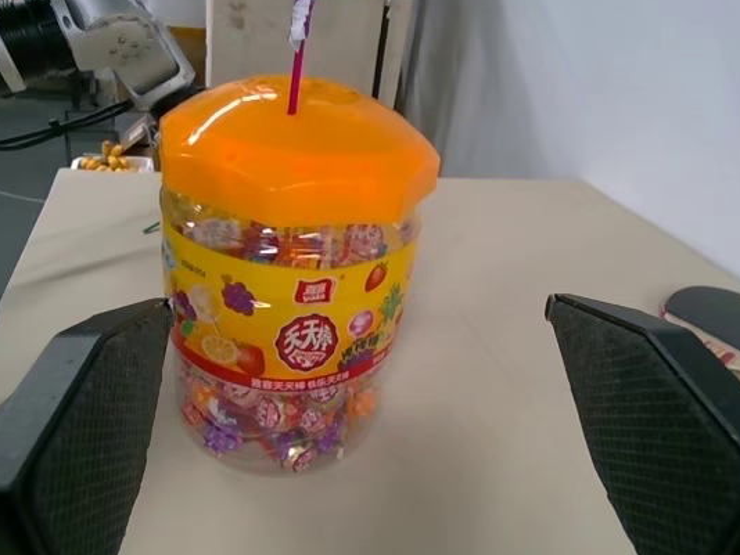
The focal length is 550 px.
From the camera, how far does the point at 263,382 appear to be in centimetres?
25.2

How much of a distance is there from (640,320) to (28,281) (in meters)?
0.44

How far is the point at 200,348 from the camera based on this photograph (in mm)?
250

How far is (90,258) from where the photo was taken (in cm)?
43.8

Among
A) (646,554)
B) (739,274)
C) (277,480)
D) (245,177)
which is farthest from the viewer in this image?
(739,274)

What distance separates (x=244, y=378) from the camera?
0.822 feet

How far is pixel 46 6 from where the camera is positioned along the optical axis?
34.0 centimetres

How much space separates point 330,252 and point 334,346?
1.92 inches

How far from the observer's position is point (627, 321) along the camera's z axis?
0.267 feet

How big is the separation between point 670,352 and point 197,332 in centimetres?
20.9

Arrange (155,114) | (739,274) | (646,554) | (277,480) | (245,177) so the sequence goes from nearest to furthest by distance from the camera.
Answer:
1. (646,554)
2. (245,177)
3. (277,480)
4. (155,114)
5. (739,274)

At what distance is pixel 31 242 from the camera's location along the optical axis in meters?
0.45

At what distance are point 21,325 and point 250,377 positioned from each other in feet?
0.70

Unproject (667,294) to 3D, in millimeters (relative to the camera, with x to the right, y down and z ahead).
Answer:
(303, 17, 571)

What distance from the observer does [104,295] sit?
0.40 metres

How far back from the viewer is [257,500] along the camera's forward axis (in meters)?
0.28

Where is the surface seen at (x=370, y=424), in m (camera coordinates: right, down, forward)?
(0.000, 0.089, 0.331)

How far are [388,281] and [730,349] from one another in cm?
38.8

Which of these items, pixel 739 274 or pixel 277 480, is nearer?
pixel 277 480

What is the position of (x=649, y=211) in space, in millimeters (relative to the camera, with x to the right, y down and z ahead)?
(372, -89, 745)

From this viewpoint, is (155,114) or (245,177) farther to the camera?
(155,114)

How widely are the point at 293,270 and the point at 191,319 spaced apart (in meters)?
0.06

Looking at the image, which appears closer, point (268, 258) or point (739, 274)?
point (268, 258)
